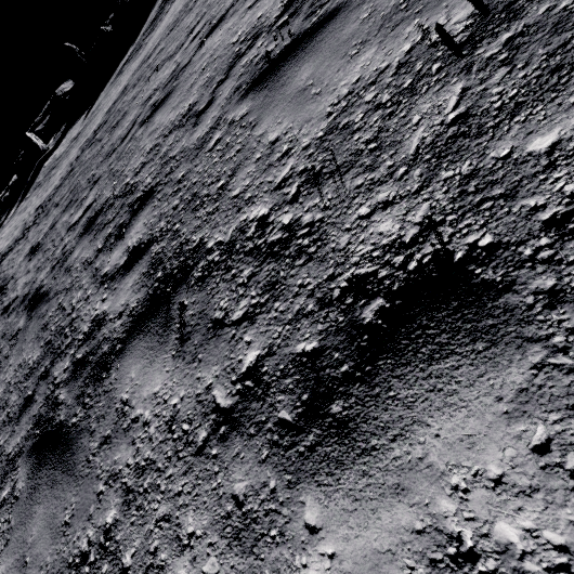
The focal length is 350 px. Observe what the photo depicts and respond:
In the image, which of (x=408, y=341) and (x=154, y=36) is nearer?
(x=408, y=341)

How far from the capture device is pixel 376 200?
1681mm

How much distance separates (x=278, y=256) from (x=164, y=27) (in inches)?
718

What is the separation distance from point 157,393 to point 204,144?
2728 mm

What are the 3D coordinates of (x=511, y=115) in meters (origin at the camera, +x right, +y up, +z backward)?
(0.89, 0.67, -1.38)

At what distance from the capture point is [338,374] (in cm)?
138

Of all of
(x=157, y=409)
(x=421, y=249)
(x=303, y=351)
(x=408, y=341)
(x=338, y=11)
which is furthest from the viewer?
(x=338, y=11)

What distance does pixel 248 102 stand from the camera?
347 cm

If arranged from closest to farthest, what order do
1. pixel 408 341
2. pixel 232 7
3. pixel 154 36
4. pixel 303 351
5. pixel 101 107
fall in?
pixel 408 341, pixel 303 351, pixel 232 7, pixel 154 36, pixel 101 107

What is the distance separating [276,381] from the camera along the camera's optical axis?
159 cm

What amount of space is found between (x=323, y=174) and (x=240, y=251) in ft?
2.36

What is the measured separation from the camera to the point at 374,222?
163 cm

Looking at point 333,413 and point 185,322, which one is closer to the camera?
point 333,413

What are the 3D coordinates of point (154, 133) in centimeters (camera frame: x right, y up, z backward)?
(-213, 245, -579)

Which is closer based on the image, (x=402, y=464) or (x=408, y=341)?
(x=402, y=464)

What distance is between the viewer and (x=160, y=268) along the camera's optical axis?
316 cm

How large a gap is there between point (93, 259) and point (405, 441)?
5.01 meters

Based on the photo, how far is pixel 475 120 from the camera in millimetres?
1489

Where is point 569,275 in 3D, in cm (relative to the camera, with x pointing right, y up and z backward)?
(83, 3, -100)

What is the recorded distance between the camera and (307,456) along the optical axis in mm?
1309

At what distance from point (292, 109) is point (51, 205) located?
43.1 ft

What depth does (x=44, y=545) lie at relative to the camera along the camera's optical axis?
241 cm

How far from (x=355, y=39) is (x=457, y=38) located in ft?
3.16
